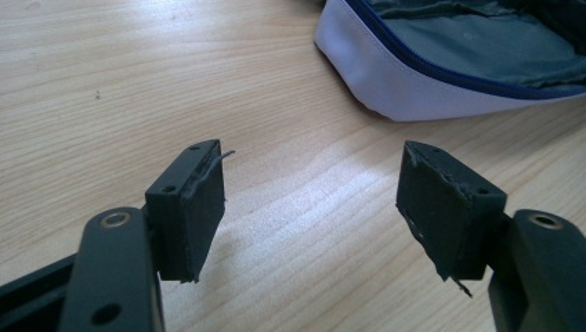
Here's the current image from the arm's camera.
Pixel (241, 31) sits 20.3 cm from the camera.
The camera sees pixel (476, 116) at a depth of 19.2 cm.
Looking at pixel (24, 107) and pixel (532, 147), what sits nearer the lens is pixel (24, 107).
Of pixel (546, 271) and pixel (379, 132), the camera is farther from pixel (379, 132).
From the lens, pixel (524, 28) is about 25.2 cm away.
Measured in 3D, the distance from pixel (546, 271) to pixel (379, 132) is 13.0 cm.
